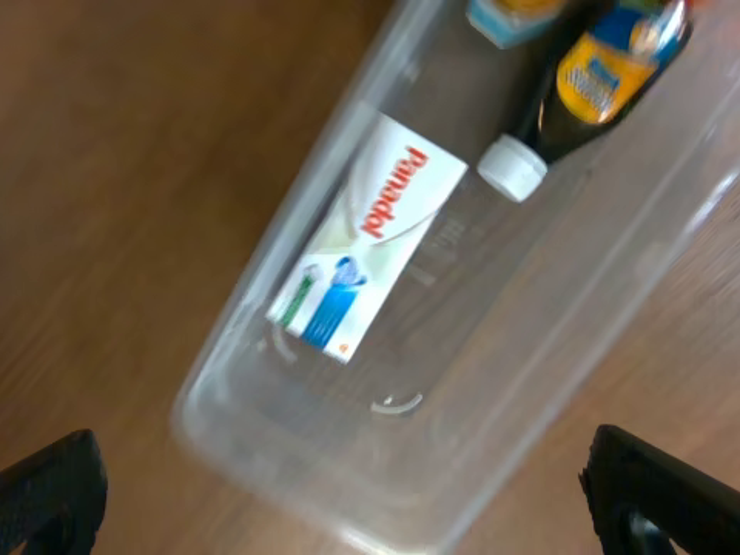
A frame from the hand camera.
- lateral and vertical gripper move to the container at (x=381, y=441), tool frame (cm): right by 2.0; down by 15.7
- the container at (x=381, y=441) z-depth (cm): 31.4
